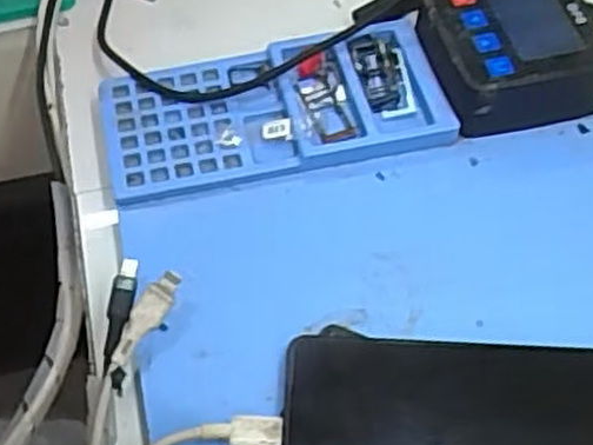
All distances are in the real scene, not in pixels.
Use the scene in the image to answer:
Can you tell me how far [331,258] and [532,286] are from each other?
7.8 centimetres

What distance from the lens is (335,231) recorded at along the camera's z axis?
13.87 inches

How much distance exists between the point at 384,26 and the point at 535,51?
71mm

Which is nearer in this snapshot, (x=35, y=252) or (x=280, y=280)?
(x=280, y=280)

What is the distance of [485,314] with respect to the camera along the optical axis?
0.33m

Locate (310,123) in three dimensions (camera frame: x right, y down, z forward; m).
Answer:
(0.006, -0.044, 0.376)

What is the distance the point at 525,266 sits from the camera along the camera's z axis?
13.52 inches

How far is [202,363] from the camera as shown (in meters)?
0.32

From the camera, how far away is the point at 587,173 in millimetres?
373

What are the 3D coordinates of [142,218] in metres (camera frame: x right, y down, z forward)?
(-0.063, -0.002, 0.350)

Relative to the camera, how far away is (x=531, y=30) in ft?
1.24

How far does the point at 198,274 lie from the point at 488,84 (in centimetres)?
14.3

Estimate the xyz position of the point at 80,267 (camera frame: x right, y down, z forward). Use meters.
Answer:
(-0.089, 0.019, 0.351)

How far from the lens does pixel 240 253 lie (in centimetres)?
34.4

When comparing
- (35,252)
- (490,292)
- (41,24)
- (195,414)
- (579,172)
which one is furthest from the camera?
(35,252)

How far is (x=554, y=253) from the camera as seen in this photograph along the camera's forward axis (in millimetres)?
348

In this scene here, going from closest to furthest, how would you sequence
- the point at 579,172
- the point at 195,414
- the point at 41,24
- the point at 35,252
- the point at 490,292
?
the point at 195,414 → the point at 490,292 → the point at 579,172 → the point at 41,24 → the point at 35,252

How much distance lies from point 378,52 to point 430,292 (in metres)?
0.12

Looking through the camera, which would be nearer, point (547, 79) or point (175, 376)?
point (175, 376)

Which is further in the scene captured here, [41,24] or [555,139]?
[41,24]

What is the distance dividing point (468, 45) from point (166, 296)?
0.18 metres

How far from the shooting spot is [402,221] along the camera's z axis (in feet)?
1.17
